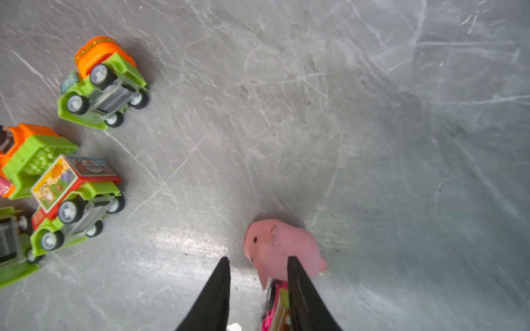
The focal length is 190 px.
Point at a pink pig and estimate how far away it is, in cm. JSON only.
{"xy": [275, 240], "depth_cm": 10.7}
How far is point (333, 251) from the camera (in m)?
0.128
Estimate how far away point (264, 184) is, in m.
0.131
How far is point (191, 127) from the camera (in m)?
0.134
